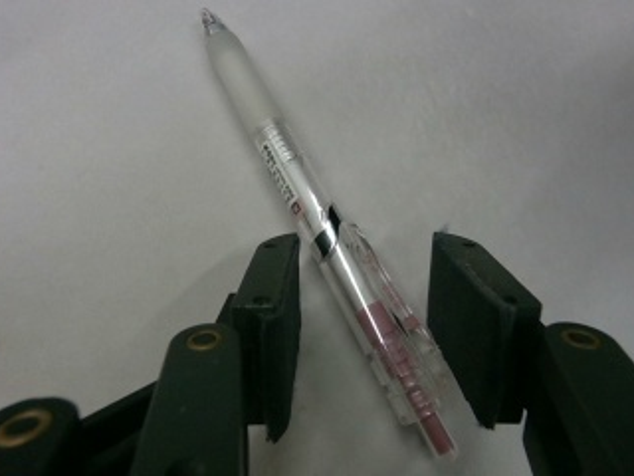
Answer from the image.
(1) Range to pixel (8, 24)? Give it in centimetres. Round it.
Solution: It's roughly 15 cm from the lens.
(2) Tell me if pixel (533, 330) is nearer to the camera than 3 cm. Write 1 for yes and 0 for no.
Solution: 0
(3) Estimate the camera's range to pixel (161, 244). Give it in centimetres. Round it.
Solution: That's 12 cm.
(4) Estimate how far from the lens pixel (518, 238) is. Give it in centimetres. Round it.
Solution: Pixel (518, 238) sits about 12 cm away.
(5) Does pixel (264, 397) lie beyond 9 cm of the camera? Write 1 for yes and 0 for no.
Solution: 0
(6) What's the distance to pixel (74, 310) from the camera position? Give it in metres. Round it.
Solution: Approximately 0.11 m.
